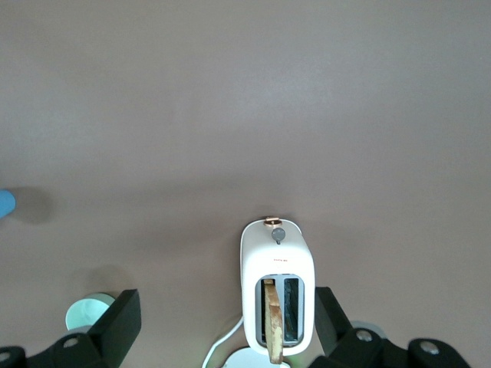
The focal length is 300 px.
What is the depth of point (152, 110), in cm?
62.1
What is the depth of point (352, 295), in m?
0.707
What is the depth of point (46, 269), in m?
0.697
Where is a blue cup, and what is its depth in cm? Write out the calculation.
Location: (8, 201)
Endpoints: (8, 191), (8, 214)
Span in pixels = 214 - 191 = 23 px
True span ~ 5.0 cm
Depth = focal length * true span / span in pixels = 300 * 5.0 / 23 = 65.2 cm
